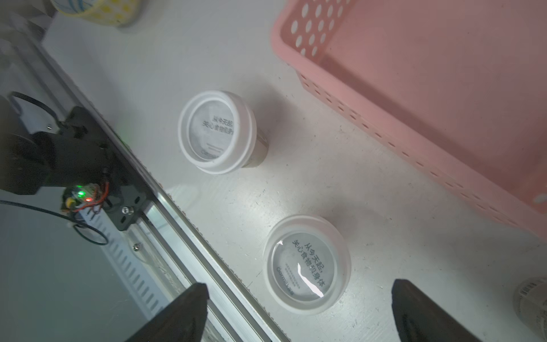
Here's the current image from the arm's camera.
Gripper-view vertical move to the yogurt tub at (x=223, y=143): up
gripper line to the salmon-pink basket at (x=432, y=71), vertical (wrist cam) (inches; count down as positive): -3.6
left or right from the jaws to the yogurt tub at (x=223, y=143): left
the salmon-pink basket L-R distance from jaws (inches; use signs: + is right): +5.6
